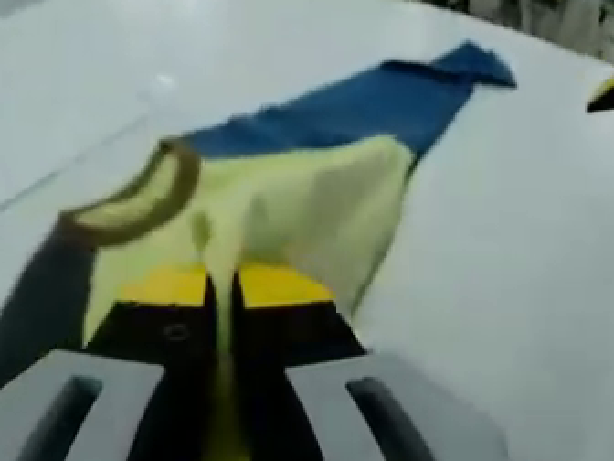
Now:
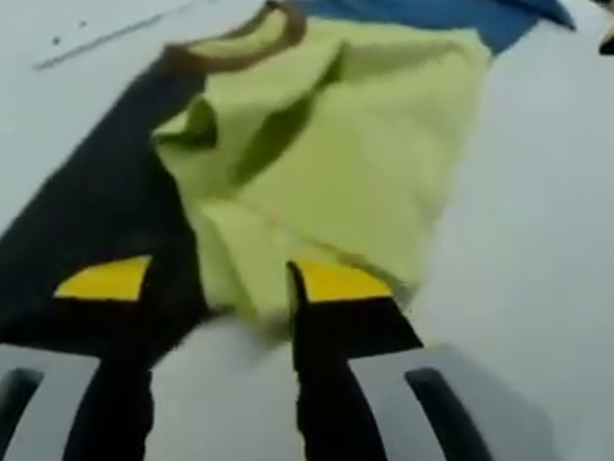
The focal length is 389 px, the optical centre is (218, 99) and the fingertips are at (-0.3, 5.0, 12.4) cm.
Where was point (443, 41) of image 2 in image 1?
[355, 157]
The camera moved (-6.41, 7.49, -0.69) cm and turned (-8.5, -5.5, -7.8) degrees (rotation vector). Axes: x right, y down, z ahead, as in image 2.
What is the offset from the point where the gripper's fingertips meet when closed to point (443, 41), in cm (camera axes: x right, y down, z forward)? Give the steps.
Match in image 1: (355, 157)
Lens distortion: too large to triangulate
Estimated depth ≈ 27.2 cm
Right of the camera ≈ 18.0 cm
Down from the camera ≈ -4.6 cm
Offset = (right, down, depth) - fingertips = (18.0, -4.6, 27.2) - (-0.3, 5.0, 12.4) = (18.3, -9.6, 14.8) cm
Between the fingers? no
